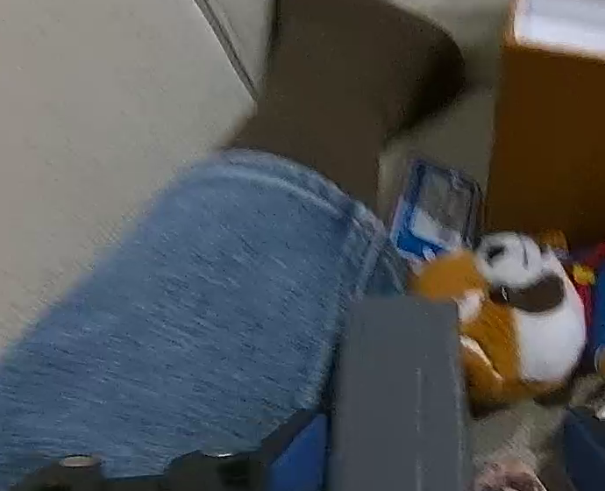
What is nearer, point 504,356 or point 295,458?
point 295,458

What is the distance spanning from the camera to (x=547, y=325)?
21.0 cm

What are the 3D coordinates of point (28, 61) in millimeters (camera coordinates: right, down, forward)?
(-122, -78, 260)

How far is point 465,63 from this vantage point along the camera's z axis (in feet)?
1.204

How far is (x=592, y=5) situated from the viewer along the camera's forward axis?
1.180ft

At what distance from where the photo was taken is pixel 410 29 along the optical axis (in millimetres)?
358

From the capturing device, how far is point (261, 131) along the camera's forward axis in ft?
1.034

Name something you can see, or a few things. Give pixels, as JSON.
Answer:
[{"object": "panda plush", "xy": [523, 313]}, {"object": "jeans-clad leg", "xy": [163, 321]}, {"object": "dark grey box", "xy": [400, 409]}]

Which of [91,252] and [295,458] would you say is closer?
[295,458]

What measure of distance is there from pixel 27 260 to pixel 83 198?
43mm

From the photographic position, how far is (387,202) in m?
0.327

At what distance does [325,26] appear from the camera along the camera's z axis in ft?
1.195

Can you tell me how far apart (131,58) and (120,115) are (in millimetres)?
34

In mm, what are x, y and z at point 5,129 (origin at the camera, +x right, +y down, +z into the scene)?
(-122, -47, 245)

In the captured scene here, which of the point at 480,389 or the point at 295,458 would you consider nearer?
the point at 295,458

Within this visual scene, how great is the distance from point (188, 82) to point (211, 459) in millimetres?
285

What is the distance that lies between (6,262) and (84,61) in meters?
0.105

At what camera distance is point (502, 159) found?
236 millimetres
